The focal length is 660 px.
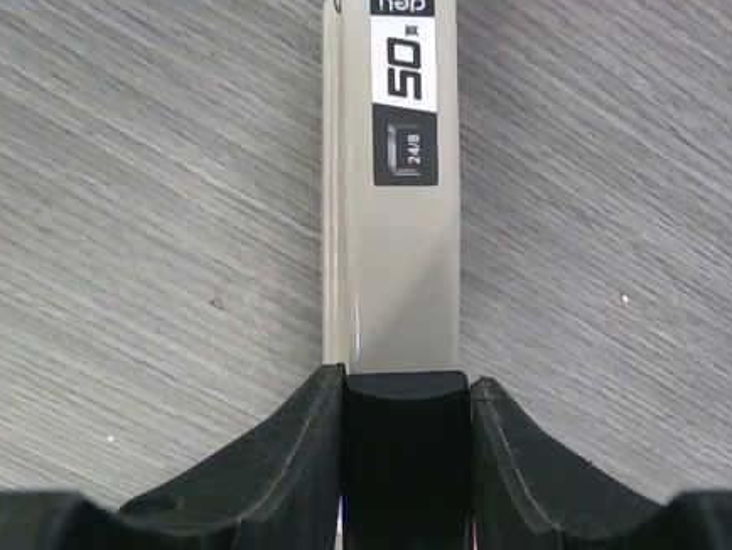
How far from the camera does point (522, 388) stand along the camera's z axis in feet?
0.621

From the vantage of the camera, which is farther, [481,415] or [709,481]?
[709,481]

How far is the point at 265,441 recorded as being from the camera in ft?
0.327

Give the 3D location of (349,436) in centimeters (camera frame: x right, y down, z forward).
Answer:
(-0.3, 3.2, 13.1)

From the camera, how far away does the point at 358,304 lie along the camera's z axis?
5.22 inches

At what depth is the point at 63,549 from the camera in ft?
0.126

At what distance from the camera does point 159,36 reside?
0.551ft

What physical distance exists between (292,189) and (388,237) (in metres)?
0.052

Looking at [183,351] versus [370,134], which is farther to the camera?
[183,351]

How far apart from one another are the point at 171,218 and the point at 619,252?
0.400 ft

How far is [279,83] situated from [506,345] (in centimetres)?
9.3

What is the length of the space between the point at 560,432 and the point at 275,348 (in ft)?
0.288

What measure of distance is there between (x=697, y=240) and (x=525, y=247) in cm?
5.0

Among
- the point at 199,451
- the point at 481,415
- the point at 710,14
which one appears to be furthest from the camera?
the point at 199,451

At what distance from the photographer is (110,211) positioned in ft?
0.582

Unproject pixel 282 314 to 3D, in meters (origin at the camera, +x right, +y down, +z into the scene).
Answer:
(-0.023, 0.011, 0.184)

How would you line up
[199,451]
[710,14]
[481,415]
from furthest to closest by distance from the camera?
[199,451] > [710,14] > [481,415]

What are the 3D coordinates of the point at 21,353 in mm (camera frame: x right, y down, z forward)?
(-94, 22, 186)

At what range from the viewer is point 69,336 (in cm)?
18.5

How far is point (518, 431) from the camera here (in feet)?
0.338

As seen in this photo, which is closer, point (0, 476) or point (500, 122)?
point (500, 122)

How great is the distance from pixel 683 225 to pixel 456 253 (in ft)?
0.278

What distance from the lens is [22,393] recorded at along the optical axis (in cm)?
18.9
